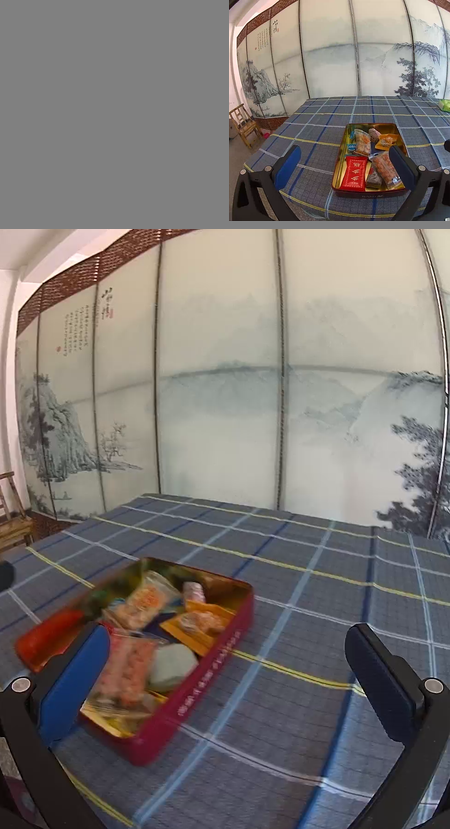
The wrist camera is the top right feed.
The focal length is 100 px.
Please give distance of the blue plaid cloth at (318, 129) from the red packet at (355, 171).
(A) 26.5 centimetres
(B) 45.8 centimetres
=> A
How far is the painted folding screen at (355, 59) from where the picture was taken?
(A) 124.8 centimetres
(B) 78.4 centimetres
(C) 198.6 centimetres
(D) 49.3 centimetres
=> B
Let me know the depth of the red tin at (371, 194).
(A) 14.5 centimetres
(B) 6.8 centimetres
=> A
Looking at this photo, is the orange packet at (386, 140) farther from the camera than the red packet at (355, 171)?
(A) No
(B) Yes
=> B
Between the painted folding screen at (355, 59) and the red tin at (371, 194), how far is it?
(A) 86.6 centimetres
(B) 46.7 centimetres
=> A
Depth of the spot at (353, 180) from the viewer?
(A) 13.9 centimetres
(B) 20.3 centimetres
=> B
